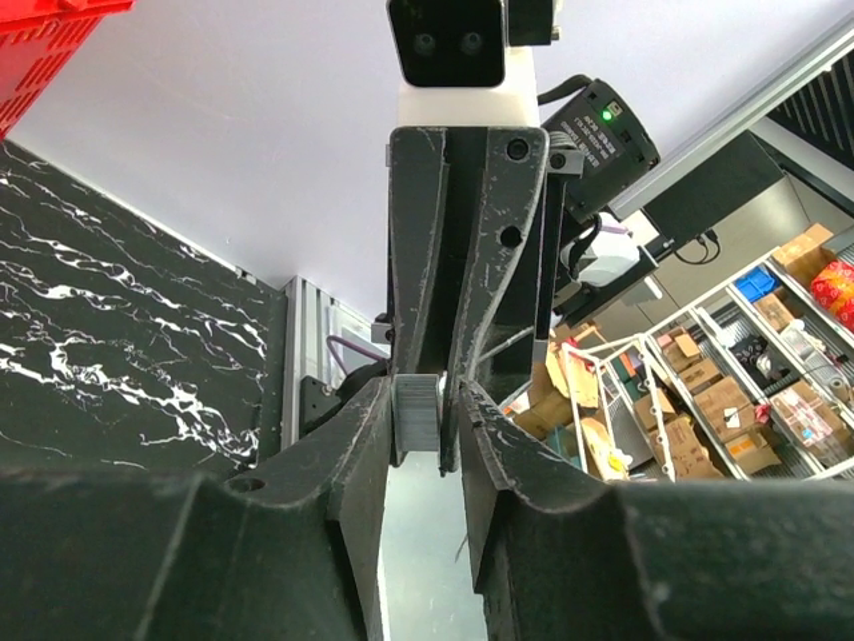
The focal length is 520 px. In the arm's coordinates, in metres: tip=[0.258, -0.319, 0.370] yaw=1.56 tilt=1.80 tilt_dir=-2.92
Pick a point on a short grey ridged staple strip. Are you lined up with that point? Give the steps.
Short grey ridged staple strip: at (416, 421)
Going straight down, the gripper lands at: (422, 392)
Error right in the image: about 0.006 m
Error up in the image: about -0.002 m
Image right, in the arm's axes = (cos(yaw), sin(yaw)) = (cos(1.56), sin(1.56)) = (0.011, 1.000)
Image up, in the arm's axes = (-sin(yaw), cos(yaw)) = (-1.000, 0.011)
Move = error right * image right + error up * image up = 0.006 * (0.011, 1.000) + (-0.002) * (-1.000, 0.011) = (0.002, 0.006) m
New position = tip + move = (0.258, -0.319) + (0.002, 0.006) = (0.260, -0.313) m
Distance to move = sqrt(0.002^2 + 0.006^2) = 0.006 m
Lined up (within 0.02 m)? 0.006 < 0.02, so yes
